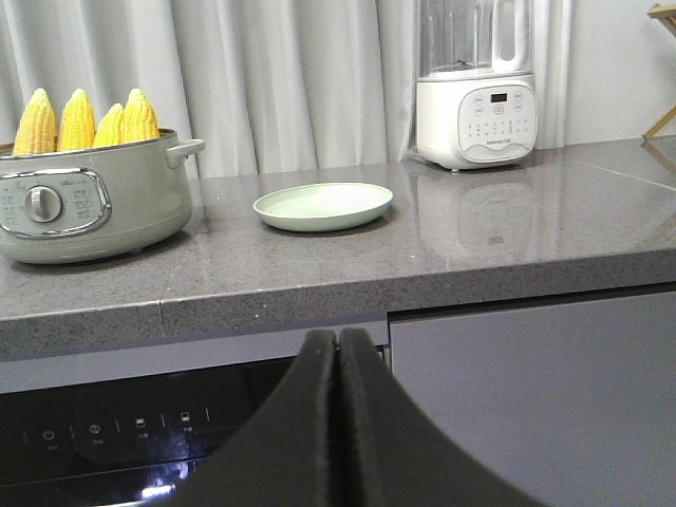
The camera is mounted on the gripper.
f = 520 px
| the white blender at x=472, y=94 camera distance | 922mm |
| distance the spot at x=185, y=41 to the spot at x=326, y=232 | 609mm |
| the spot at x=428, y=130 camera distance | 1026mm |
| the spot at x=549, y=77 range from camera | 1136mm |
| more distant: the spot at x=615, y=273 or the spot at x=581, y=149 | the spot at x=581, y=149 |
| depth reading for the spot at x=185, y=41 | 1056mm |
